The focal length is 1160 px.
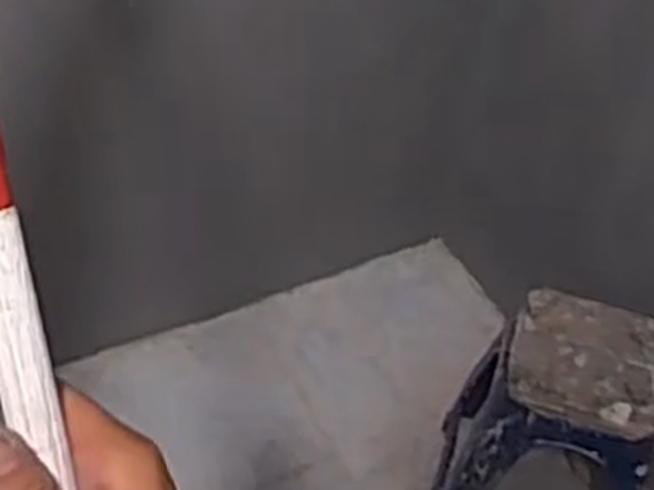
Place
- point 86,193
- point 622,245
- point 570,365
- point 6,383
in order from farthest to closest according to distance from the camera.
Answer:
point 622,245
point 86,193
point 570,365
point 6,383

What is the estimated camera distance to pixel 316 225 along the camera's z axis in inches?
86.01

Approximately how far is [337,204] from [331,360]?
0.965 feet

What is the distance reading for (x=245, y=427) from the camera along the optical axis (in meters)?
2.015

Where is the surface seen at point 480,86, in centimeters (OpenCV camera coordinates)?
(26.6, -27.5, 199.6)

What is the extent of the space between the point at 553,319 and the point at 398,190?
1.836ft

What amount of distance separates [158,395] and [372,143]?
60.0 centimetres

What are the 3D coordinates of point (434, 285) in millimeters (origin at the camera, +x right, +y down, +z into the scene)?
(210, 79, 2269)

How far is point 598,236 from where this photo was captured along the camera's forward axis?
204.9cm

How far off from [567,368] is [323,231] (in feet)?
2.253

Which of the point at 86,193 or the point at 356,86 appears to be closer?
the point at 86,193

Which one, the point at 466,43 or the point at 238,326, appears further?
the point at 238,326

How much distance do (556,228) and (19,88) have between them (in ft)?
3.207

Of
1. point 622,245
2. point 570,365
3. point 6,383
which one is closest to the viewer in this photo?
point 6,383

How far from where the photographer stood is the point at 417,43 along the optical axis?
197.7 centimetres

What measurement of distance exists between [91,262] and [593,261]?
0.889 meters

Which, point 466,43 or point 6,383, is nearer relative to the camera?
point 6,383

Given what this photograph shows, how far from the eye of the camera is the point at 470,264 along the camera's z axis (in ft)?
7.398

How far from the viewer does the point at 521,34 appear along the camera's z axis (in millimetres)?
1898

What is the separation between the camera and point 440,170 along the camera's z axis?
212.0cm

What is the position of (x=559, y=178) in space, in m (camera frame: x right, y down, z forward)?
(0.407, -0.117, 2.020)

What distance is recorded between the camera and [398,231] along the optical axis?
87.62 inches

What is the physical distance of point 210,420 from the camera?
2041 millimetres
